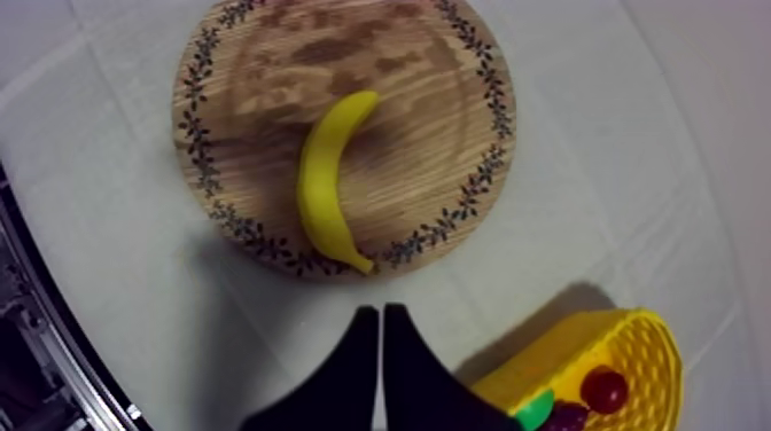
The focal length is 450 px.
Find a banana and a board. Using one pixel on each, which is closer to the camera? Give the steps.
Banana: pixel (325, 188), depth ≈ 33.0 cm
Board: pixel (425, 104), depth ≈ 38.5 cm
Depths: 33.0 < 38.5
Closer: banana
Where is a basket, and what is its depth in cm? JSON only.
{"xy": [643, 345], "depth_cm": 38.0}
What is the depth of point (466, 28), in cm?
38.8
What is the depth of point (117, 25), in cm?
32.0
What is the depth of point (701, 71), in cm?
48.0
